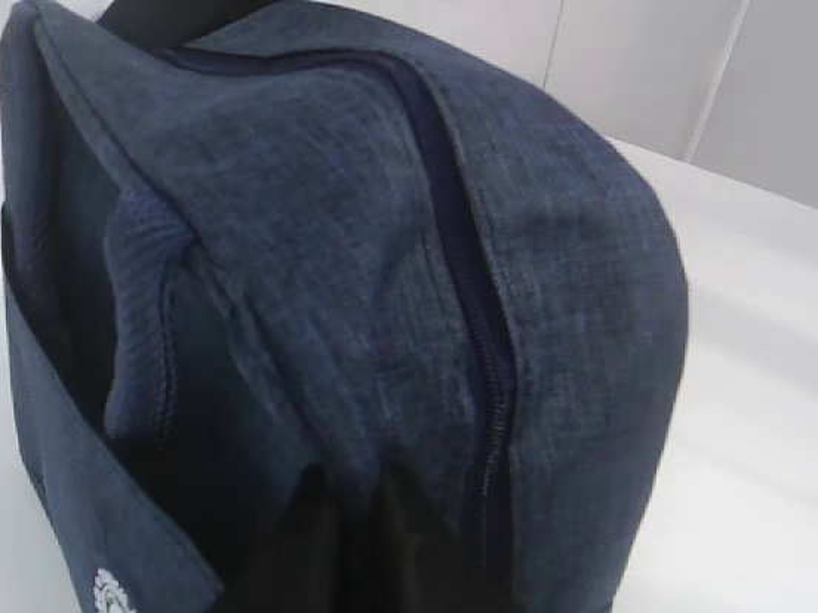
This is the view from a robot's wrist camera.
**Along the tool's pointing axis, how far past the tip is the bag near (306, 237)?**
12 mm.

